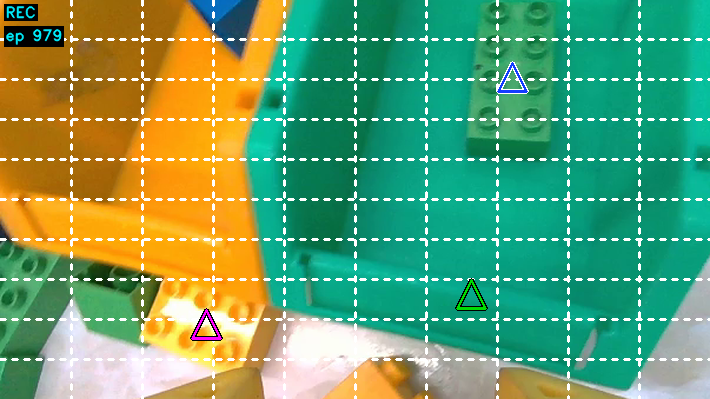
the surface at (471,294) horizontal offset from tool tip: right 2.9 cm
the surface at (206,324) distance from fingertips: 11.2 cm
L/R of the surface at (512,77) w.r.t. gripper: right
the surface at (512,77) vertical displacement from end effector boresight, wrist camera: up 4.2 cm
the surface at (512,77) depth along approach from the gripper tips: 12.1 cm
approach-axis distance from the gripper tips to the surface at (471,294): 4.9 cm
